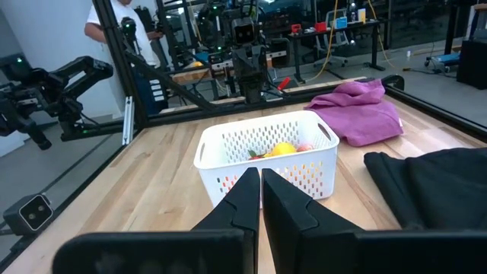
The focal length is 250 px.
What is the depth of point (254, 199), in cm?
7.6
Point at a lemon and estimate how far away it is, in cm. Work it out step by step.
Position in the image: (283, 148)
Edges: (273, 150), (293, 147)
Size in the image = √((293 - 273)² + (150 - 147)²) = 20 px
Real size ≈ 3.4 cm
Depth = focal length × real size / size in the image = 250 × 3.4 / 20 = 42.5 cm
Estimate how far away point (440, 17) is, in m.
3.727
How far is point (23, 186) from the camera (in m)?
2.250
